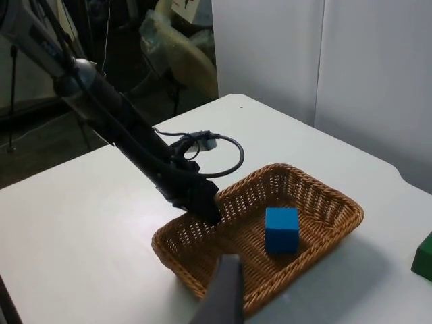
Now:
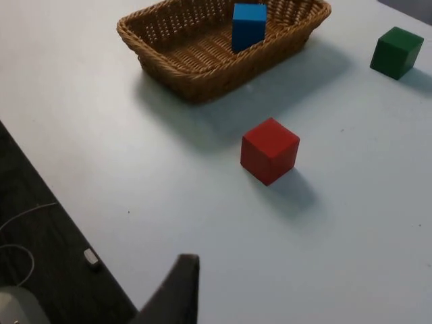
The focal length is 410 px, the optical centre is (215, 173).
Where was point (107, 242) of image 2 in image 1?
out of view
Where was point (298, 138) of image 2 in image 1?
out of view
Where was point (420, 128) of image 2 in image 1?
out of view
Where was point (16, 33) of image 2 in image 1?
[53, 232]
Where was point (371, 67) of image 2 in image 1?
[412, 270]
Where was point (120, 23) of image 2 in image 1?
[155, 239]
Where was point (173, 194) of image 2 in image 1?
out of view
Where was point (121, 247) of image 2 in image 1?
out of view
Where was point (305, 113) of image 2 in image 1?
out of view
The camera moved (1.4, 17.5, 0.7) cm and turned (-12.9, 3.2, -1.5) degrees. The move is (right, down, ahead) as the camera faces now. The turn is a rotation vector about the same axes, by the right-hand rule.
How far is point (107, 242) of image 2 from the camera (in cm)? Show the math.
Same point in image 1: out of view, so can't triangulate
Depth by eye ≈ 45.0 cm
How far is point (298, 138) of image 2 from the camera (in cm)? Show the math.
Same point in image 1: out of view, so can't triangulate
Depth by eye ≈ 48.0 cm
